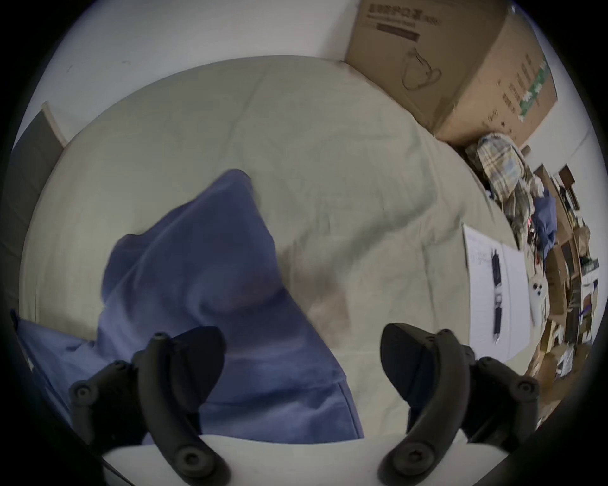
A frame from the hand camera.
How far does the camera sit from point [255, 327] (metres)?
approx. 0.112 m
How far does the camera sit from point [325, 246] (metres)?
approx. 0.145 m
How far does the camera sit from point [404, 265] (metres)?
approx. 0.148 m
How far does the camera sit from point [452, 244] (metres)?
approx. 0.167 m
